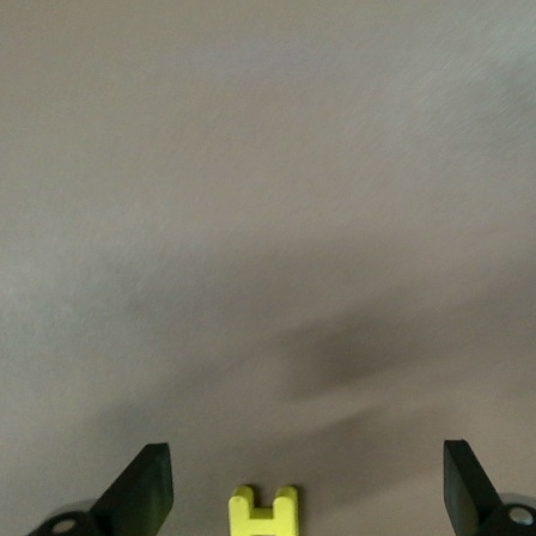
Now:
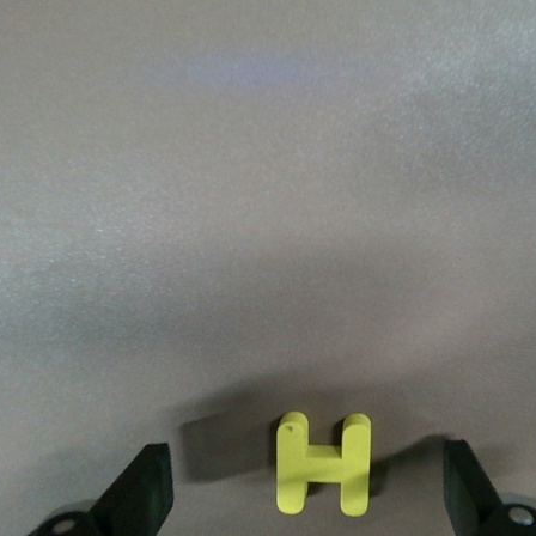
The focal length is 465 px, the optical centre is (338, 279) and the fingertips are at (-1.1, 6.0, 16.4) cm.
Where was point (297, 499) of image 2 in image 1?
out of view
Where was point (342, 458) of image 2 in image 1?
[274, 520]
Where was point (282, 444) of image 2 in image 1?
[233, 511]
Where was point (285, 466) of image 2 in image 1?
[235, 525]
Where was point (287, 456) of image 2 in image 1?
[236, 519]
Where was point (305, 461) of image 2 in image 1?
[249, 522]
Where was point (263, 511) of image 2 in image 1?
out of view
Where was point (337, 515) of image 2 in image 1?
out of view
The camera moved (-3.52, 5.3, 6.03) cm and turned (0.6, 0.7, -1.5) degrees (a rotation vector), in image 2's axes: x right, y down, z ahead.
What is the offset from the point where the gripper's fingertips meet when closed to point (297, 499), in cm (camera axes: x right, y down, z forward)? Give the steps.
In image 1: out of view, so can't triangulate
Estimated depth ≈ 14.7 cm
Right of the camera = (x − centre x) × depth / focal length = (297 − 338) × 14.7 / 465 = -1.3 cm
Down from the camera = (y − centre y) × depth / focal length = (499 − 279) × 14.7 / 465 = 7.0 cm
Offset = (right, down, depth) − fingertips = (-1.3, 7.0, 14.7) − (-1.1, 6.0, 16.4) = (-0.2, 1.0, -1.7) cm
Between the fingers? yes
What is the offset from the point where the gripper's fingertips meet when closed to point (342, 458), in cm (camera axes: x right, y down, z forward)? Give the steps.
In image 1: (274, 520)
Lens distortion: small
Corrected for the turn = (274, 520) rotated by (-0.6, -0.7, 1.5) degrees = (261, 525)
Disparity in x = 261 − 342 = -81 px
Pixels from centre = 261 − 338 = -77 px
Depth = (focal length × move right − pixels from centre × move ahead) / disparity = (465 × (-3.52) − (-77) × 6.03) / (-81) = (-1636.8 − (-464.31)) / (-81) = -1172.49 / (-81) = 14.5 cm
Right of the camera = (x − centre x) × depth / focal length = (342 − 338) × 14.5 / 465 = 0.1 cm
Down from the camera = (y − centre y) × depth / focal length = (458 − 279) × 14.5 / 465 = 5.6 cm
Offset = (right, down, depth) − fingertips = (0.1, 5.6, 14.5) − (-1.1, 6.0, 16.4) = (1.2, -0.4, -1.9) cm
Between the fingers? yes
